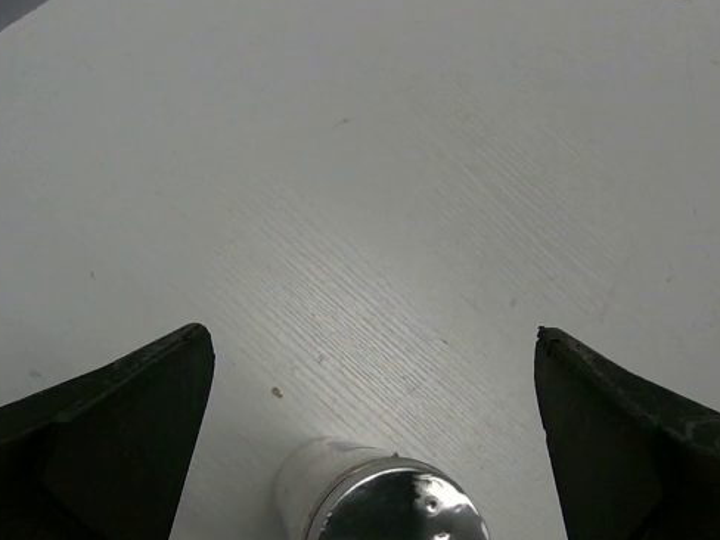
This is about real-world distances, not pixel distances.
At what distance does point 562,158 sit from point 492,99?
0.063m

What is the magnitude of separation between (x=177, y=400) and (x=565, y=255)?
302 mm

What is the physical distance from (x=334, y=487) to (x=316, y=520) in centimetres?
1.2

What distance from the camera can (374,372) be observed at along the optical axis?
1.082ft

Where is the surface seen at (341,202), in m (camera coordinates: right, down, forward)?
(-0.011, -0.040, 0.349)

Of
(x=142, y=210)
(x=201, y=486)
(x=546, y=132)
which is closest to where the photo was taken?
(x=201, y=486)

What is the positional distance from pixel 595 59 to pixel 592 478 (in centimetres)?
38.7

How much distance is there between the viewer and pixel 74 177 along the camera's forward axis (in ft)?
1.054

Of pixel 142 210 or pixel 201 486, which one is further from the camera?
pixel 142 210

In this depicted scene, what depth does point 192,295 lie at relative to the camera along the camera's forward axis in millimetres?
320

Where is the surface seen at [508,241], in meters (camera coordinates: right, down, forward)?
(0.095, -0.018, 0.366)

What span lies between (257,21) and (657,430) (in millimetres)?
353

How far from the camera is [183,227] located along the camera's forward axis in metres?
0.327

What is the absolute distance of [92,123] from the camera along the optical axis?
33.0 centimetres

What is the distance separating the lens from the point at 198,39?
35.4 cm

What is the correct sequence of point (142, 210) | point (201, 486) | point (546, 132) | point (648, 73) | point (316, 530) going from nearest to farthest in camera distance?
point (316, 530), point (201, 486), point (142, 210), point (546, 132), point (648, 73)

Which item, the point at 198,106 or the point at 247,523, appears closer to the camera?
the point at 247,523

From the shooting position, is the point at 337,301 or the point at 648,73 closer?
the point at 337,301

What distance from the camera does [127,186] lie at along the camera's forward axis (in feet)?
1.070

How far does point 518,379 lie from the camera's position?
1.135 ft

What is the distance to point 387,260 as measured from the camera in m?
0.347

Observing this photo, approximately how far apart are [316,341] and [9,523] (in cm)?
25.4

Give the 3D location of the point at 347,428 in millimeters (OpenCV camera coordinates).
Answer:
(-7, 88, 320)
